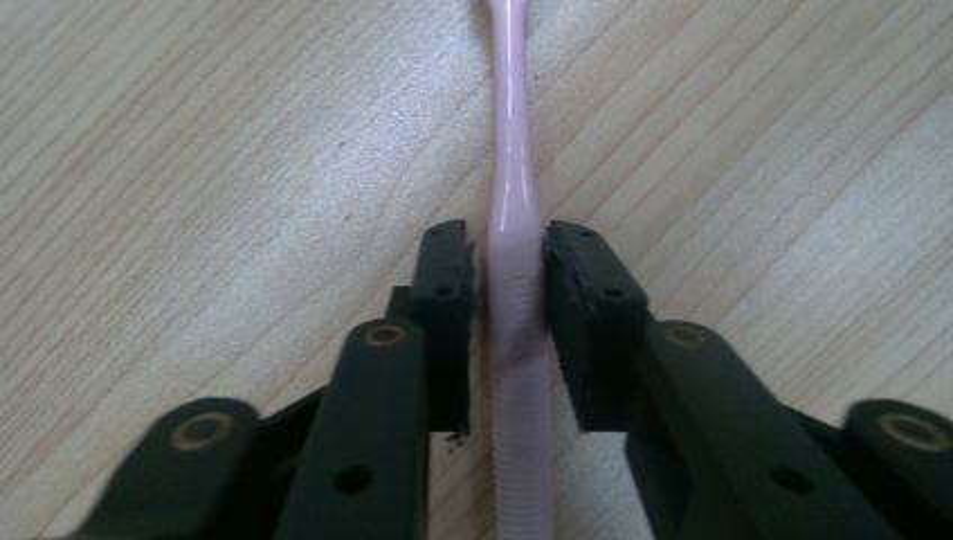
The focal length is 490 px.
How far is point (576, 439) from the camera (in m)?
0.120
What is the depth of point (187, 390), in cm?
11.5
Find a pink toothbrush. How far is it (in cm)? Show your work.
Pixel: (513, 253)
Edge pixels: (489, 271), (543, 269)
Size in pixels = √((543 − 489)² + (271 − 269)²) = 54 px
True size ≈ 1.1 cm
Depth = focal length × true size ÷ size in pixels = 490 × 1.1 ÷ 54 = 10.0 cm
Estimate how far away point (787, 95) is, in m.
0.111
